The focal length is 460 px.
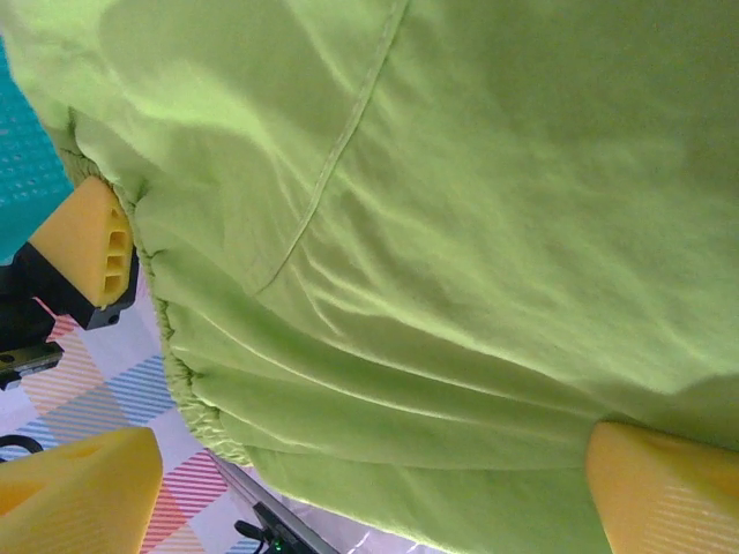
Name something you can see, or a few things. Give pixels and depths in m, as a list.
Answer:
- lime green shorts (462, 231): 0.094 m
- teal basket (23, 162): 0.372 m

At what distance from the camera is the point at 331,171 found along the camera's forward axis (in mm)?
107

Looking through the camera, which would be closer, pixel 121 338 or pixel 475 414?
pixel 475 414

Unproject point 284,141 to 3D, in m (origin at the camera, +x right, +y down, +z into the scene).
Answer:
(-0.020, -0.034, 0.111)

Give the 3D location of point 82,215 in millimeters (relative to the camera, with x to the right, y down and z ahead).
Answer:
(-142, -32, 227)

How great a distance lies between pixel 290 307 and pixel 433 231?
0.198 feet

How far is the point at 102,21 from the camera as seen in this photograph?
0.131 m

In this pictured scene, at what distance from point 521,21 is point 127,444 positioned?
101mm

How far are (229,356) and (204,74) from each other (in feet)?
0.364

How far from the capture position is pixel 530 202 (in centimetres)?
8.3

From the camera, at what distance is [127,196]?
20.5cm

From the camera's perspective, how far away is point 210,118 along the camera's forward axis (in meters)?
0.126

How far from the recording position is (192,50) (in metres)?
0.115

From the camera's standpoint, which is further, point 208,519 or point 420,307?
point 208,519

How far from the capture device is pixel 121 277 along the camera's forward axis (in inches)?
9.54

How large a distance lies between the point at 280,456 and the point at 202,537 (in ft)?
2.195

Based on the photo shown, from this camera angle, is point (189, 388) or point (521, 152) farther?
point (189, 388)

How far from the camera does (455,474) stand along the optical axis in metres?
0.132
